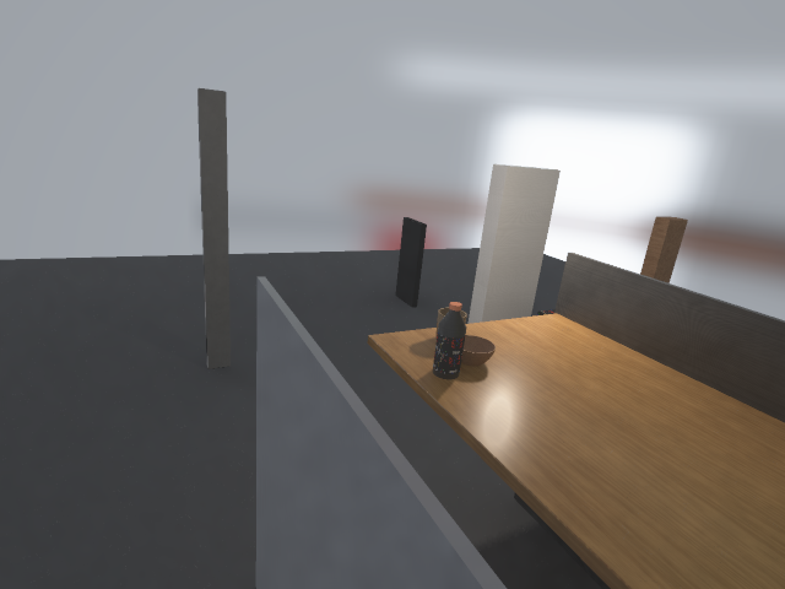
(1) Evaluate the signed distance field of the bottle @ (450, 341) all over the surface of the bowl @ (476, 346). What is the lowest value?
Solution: 0.8 inches
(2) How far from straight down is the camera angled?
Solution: 72°
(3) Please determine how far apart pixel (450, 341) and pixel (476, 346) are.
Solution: 8.2 inches
